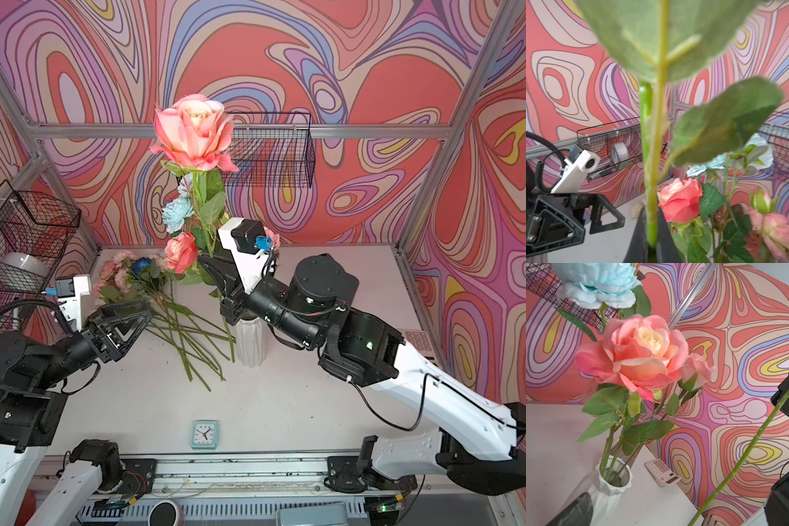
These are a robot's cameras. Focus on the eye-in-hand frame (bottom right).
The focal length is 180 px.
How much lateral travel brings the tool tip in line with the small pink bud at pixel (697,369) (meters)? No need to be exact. right by 0.03
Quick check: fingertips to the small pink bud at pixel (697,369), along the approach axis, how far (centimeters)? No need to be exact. 22
